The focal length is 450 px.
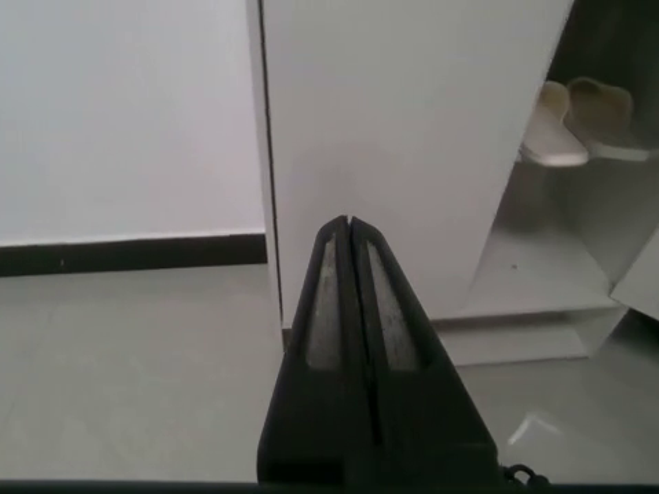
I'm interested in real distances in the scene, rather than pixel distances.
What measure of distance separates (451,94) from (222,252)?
546mm

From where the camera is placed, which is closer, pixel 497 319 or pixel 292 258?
pixel 292 258

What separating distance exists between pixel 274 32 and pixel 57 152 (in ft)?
1.642

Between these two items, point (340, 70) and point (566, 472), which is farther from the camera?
point (566, 472)

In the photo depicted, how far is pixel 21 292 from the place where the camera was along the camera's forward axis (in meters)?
0.786

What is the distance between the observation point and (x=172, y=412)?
2.110ft

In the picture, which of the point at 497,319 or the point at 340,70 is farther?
the point at 497,319

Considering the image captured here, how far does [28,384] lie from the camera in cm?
66.6

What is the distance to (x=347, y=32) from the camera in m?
0.344

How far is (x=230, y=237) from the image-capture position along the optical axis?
2.646ft

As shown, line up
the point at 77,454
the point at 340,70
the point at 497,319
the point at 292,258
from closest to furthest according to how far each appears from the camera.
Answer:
the point at 340,70, the point at 292,258, the point at 77,454, the point at 497,319

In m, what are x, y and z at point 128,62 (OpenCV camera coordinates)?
(-0.269, -0.247, 0.597)

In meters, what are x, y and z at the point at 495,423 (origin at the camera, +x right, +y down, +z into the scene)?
(0.239, 0.253, 0.653)

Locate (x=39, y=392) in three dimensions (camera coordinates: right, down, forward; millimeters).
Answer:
(-436, 219, 658)

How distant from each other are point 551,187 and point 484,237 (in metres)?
0.371

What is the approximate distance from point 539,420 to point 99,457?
621 mm

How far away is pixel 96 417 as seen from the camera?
0.634 metres

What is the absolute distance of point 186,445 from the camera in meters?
0.611

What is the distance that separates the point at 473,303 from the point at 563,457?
24.6 centimetres

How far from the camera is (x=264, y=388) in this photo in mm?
674

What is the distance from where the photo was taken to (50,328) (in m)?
0.738

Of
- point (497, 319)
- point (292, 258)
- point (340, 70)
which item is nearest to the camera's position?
point (340, 70)

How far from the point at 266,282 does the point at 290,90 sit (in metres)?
0.502
